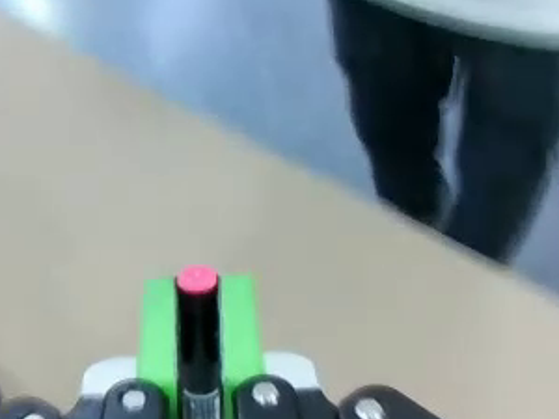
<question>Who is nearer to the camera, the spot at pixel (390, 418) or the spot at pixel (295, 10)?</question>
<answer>spot at pixel (390, 418)</answer>
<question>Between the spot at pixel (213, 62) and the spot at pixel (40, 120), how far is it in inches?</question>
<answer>49.5</answer>
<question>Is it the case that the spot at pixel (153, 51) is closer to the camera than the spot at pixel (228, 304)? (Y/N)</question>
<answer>N</answer>
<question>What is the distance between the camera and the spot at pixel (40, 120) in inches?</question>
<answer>20.6</answer>
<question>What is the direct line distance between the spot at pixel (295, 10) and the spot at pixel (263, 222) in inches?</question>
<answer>56.9</answer>
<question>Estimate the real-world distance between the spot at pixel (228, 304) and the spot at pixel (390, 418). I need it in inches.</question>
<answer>1.8</answer>
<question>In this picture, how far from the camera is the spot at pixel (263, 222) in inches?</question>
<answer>18.1</answer>
